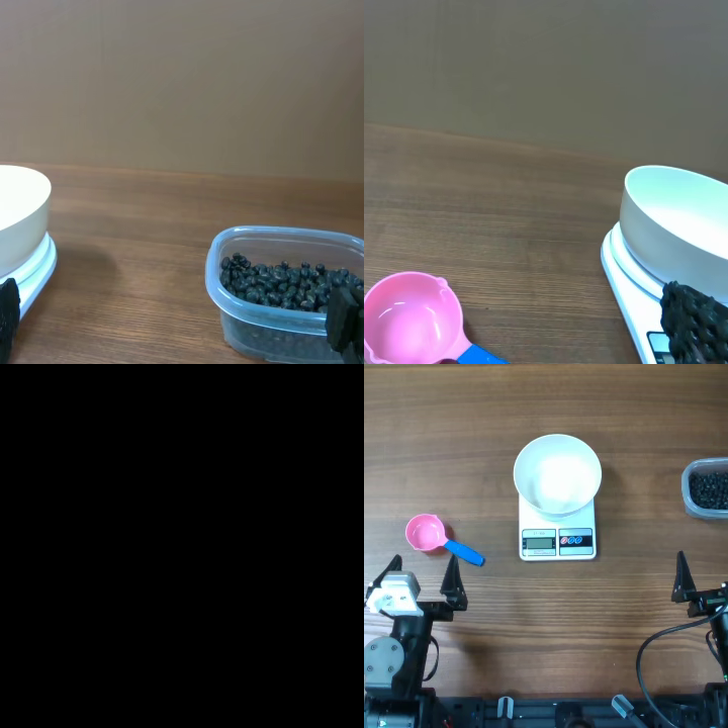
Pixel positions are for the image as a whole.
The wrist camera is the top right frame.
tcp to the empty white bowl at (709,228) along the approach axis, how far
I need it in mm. 247mm in the pointing direction.
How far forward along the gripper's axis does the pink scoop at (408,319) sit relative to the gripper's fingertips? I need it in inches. About 4.5in along the axis.
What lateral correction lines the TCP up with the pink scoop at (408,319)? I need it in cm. Probably 8.6cm to the left.
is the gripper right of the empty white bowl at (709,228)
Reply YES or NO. NO
